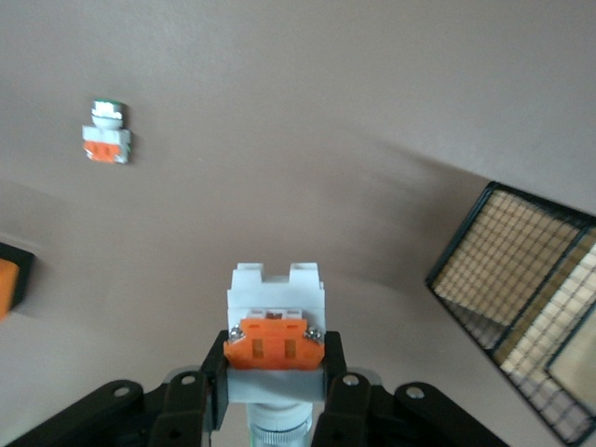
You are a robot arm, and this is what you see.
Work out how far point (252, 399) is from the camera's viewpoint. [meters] 0.134 m
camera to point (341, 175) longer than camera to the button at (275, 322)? yep
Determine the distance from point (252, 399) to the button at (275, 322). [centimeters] 3.1 cm
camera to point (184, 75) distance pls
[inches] 15.1 in
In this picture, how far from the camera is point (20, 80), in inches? 14.8 in
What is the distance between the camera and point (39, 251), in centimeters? 43.6 cm
